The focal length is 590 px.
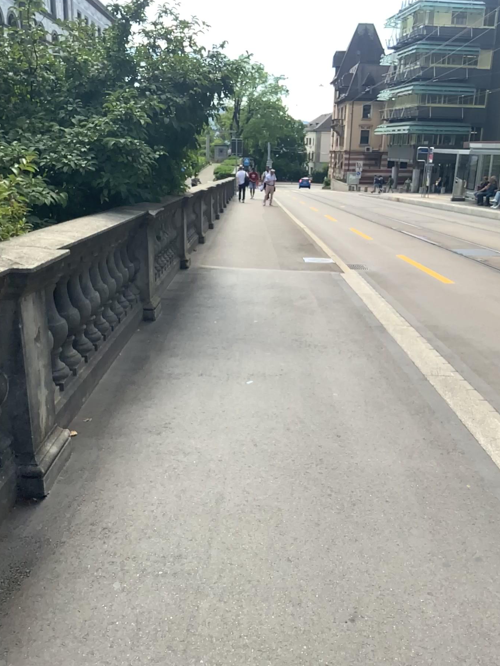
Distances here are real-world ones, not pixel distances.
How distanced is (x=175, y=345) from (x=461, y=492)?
2.70 m

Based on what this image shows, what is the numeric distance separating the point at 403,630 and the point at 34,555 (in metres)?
1.37

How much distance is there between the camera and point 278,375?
168 inches

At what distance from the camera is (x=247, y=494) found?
276 cm

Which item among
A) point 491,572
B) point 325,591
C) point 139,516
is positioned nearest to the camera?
point 325,591

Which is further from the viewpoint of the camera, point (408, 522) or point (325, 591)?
point (408, 522)

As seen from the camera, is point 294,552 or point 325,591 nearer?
point 325,591

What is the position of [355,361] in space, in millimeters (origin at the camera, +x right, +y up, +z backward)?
(823, -226, -4579)

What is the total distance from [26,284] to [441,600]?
1975mm

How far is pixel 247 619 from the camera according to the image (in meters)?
1.98

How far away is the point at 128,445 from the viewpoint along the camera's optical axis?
318 cm

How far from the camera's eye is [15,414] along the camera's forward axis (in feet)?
8.06

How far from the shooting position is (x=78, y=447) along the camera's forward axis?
309 cm

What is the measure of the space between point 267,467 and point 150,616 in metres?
1.16

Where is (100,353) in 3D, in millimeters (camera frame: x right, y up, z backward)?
(-988, -138, -3921)

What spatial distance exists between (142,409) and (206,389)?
1.71 feet

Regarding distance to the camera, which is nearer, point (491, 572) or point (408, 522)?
point (491, 572)

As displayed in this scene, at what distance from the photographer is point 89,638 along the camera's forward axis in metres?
1.89

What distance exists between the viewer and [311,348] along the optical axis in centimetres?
485

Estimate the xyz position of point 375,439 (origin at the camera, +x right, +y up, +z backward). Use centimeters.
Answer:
(72, -62, -341)

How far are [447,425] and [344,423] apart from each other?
0.65m

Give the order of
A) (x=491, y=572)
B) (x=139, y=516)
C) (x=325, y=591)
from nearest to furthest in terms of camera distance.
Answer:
(x=325, y=591) < (x=491, y=572) < (x=139, y=516)

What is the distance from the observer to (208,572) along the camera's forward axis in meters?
2.21
